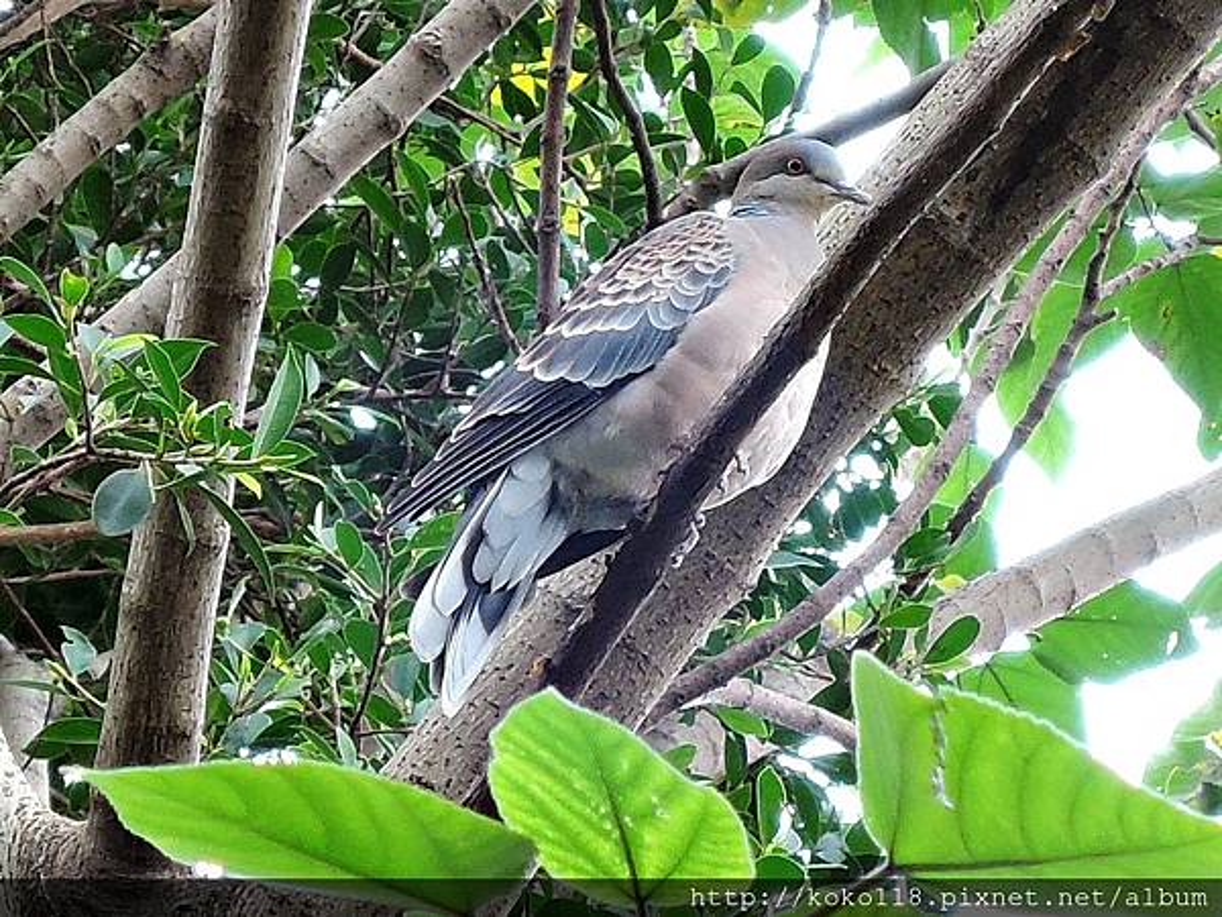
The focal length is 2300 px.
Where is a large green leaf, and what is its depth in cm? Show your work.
Position in the image: (322, 832)
Opposite edges: (86, 775), (530, 865)
Span in pixels = √((530 − 86)² + (865 − 775)²) = 453 px
True span ≈ 13.0 cm
Depth = focal length × true span / span in pixels = 2300 × 13.0 / 453 = 66.0 cm
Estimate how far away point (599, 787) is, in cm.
66.3
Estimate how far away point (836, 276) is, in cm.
90.1
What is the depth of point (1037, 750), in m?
0.656
